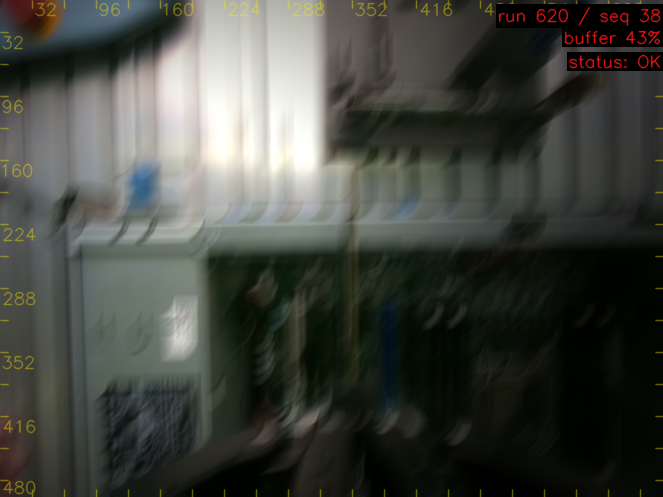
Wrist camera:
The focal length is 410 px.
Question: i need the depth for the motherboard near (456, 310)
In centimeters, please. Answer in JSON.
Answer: {"estimate_cm": 36.3}

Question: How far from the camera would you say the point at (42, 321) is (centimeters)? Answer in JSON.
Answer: {"estimate_cm": 36.8}

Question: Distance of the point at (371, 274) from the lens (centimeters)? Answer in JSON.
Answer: {"estimate_cm": 36.6}

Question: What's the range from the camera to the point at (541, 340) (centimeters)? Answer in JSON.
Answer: {"estimate_cm": 37.2}

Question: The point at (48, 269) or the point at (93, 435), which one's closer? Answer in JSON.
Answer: {"estimate": "point at (93, 435)"}

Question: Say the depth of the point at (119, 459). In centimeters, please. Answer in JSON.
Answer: {"estimate_cm": 21.5}

